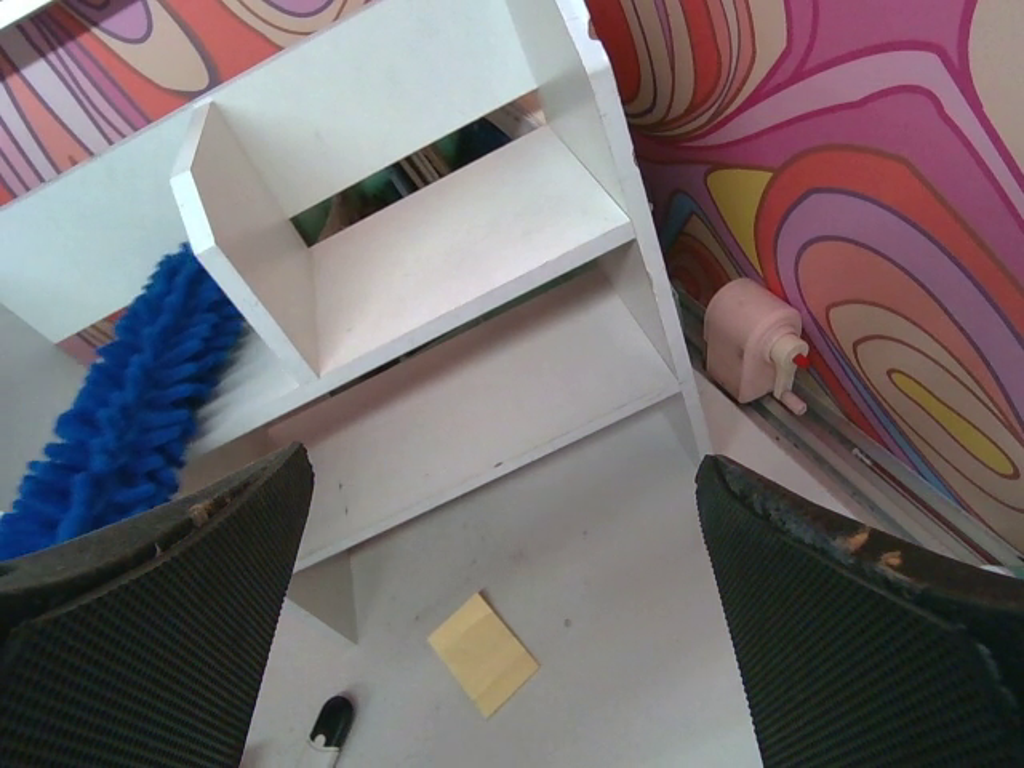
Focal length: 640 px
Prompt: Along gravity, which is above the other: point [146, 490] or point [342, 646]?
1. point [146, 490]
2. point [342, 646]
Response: 1

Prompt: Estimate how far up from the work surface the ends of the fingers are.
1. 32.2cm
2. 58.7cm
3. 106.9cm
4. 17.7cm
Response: 1

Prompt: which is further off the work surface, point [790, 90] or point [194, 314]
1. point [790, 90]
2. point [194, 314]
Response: 2

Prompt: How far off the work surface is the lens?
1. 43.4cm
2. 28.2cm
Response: 1

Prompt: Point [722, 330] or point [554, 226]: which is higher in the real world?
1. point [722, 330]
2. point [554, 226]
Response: 2

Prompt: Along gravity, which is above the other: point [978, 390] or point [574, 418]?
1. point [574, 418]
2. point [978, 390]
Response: 1

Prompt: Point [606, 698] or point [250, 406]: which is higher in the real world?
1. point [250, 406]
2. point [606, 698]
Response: 1

